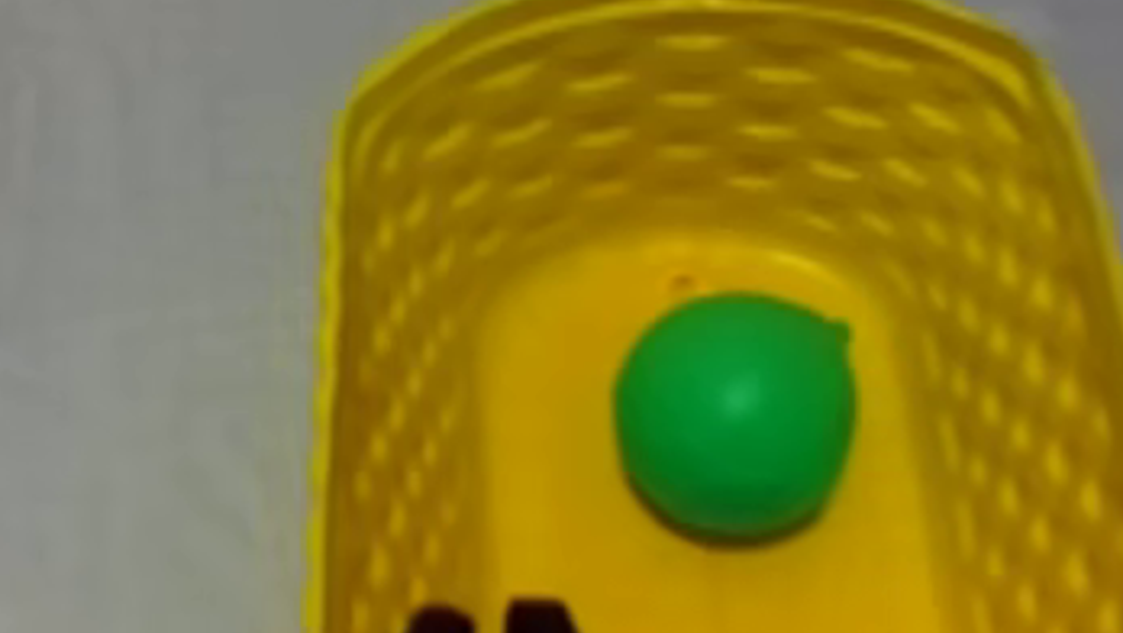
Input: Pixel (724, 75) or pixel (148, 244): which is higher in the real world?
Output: Pixel (724, 75) is higher.
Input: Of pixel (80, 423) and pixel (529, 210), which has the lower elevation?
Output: It's pixel (80, 423).
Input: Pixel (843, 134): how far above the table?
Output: It's 49mm up.
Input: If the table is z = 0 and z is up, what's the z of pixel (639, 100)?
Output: Its height is 57mm.
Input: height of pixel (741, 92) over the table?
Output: It's 60mm up.
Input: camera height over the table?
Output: It's 324mm up.
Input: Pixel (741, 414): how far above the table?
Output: Its height is 50mm.
